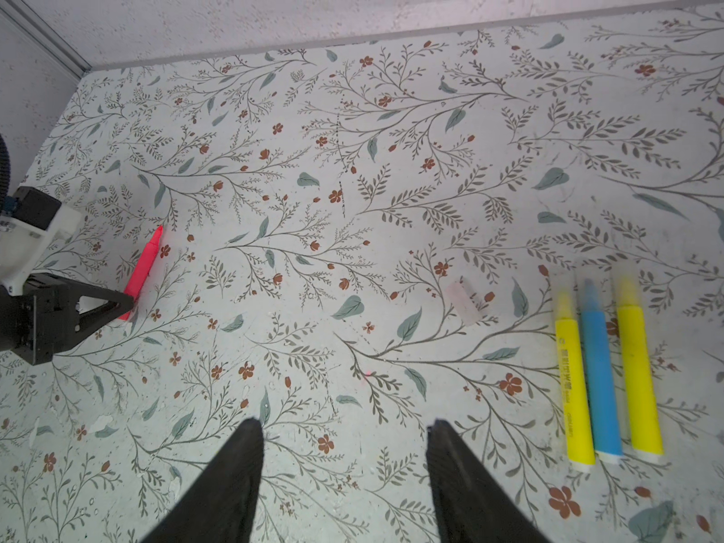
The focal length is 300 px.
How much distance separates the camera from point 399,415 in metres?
0.265

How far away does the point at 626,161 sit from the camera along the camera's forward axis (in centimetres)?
28.9

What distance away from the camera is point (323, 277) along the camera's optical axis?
32.0 centimetres

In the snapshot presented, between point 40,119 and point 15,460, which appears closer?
point 15,460

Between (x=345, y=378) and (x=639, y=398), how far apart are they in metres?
0.217

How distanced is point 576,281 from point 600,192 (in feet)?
0.276

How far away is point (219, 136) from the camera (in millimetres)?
425

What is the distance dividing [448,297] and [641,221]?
0.171 metres

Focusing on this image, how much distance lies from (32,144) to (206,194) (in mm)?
512

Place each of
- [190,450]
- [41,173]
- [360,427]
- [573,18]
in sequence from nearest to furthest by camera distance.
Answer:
1. [360,427]
2. [190,450]
3. [573,18]
4. [41,173]

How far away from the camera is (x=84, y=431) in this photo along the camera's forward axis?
32.7 cm

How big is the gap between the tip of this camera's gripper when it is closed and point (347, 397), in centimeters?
19.3

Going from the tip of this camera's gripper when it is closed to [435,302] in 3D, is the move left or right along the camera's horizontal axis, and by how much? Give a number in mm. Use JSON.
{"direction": "right", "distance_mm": 74}

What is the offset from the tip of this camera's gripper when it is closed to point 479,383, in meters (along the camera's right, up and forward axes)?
(0.103, -0.039, 0.164)

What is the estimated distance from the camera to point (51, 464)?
0.323m

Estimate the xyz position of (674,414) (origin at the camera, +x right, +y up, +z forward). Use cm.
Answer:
(21.8, -9.3, 22.8)

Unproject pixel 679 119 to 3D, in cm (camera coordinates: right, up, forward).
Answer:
(28.9, 13.1, 29.0)

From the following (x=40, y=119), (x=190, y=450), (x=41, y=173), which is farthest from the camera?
(x=40, y=119)

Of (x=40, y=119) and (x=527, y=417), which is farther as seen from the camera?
(x=40, y=119)

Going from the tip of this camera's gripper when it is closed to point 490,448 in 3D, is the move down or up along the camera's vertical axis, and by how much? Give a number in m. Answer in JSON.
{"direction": "down", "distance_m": 0.080}

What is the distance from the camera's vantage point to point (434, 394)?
26.4 centimetres

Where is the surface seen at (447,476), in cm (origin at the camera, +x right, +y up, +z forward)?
(2.2, -4.9, 8.0)

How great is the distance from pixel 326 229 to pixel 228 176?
6.65 inches

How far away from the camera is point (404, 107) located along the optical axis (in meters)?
0.365

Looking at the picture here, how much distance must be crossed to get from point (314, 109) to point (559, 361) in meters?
0.376

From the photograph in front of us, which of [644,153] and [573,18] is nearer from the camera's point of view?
[644,153]

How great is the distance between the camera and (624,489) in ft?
0.725
